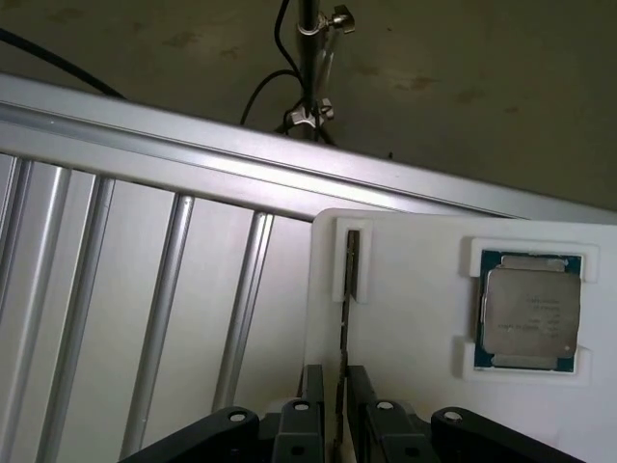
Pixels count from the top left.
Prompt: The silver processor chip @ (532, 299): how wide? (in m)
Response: 0.042 m

